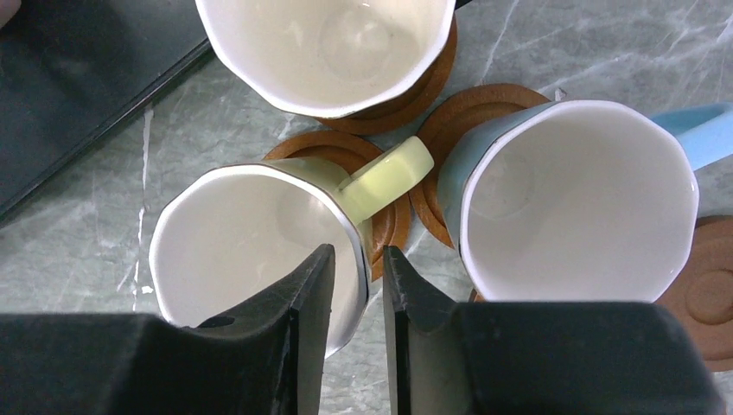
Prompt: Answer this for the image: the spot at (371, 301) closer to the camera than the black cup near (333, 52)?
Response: no

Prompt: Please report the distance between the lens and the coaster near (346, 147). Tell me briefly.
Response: Roughly 0.236 metres.

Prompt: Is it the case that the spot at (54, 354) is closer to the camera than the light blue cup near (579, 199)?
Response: yes

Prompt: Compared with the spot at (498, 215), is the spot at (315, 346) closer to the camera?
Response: yes

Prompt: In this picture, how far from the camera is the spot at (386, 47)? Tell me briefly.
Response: It's roughly 0.222 metres from the lens.

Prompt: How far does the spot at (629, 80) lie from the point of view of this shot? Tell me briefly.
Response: Roughly 0.231 metres from the viewpoint.

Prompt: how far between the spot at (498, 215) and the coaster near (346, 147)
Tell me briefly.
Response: Best guess: 0.104 metres.

